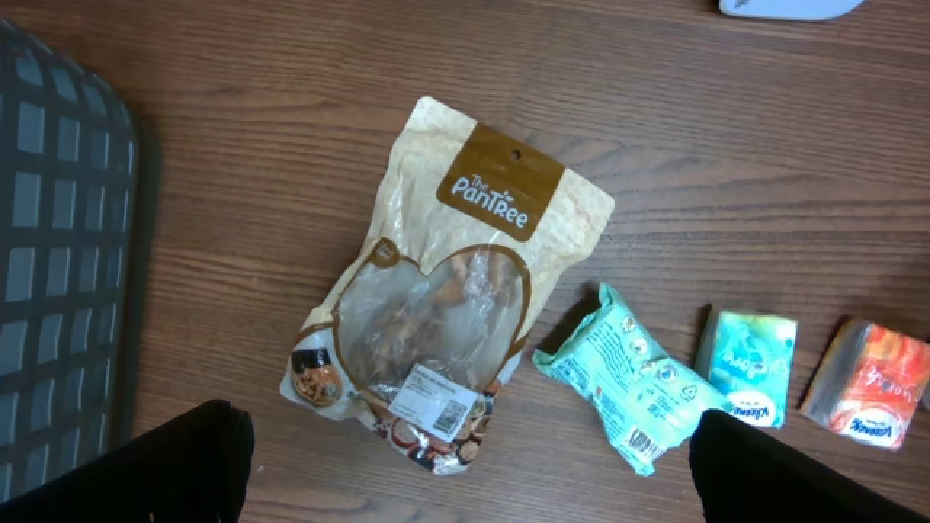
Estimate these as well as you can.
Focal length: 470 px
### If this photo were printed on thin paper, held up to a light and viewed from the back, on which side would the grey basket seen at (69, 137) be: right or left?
right

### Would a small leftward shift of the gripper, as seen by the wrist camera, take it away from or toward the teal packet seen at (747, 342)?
away from

